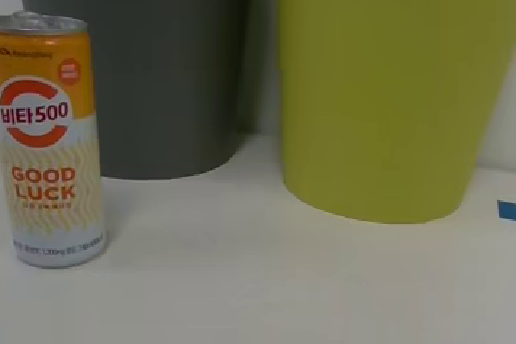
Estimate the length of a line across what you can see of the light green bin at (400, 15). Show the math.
Actual size ≈ 16.6 cm
Edges: (279, 37), (515, 37)
Apparent size = 515 − 279 = 236 px
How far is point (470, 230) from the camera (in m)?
0.436
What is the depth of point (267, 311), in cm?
31.7
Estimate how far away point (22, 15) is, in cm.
29.9
